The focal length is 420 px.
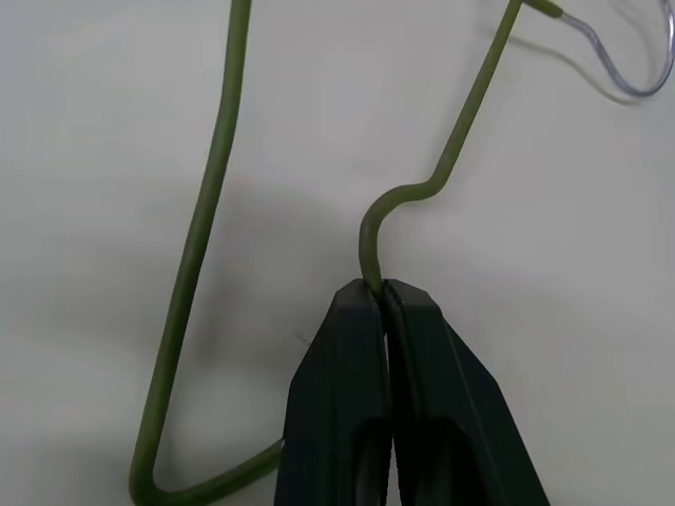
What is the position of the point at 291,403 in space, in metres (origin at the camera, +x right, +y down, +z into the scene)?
(-0.006, 0.022, 0.062)

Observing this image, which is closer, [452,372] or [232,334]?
[452,372]

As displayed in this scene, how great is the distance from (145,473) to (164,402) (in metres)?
0.014

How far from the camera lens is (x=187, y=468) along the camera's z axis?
0.276ft

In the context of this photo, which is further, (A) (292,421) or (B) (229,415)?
(B) (229,415)

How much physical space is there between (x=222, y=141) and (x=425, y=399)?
7.0 centimetres

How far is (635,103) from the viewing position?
17.1 cm

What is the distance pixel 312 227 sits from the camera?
10.5cm

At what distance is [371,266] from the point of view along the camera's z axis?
0.300ft

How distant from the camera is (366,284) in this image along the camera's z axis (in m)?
0.088

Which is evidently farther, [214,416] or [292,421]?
[214,416]

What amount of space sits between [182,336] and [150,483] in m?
0.029

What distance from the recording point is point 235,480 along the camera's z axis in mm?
84

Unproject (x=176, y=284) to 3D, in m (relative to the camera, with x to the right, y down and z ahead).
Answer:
(-0.034, 0.007, 0.089)

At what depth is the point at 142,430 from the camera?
84 millimetres

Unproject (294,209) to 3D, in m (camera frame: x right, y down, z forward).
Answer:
(-0.010, -0.011, 0.104)

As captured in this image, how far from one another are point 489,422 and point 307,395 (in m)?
0.027

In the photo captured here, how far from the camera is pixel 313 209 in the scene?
106 millimetres

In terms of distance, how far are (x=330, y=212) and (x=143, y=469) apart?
0.229ft

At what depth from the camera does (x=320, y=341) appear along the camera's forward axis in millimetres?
70
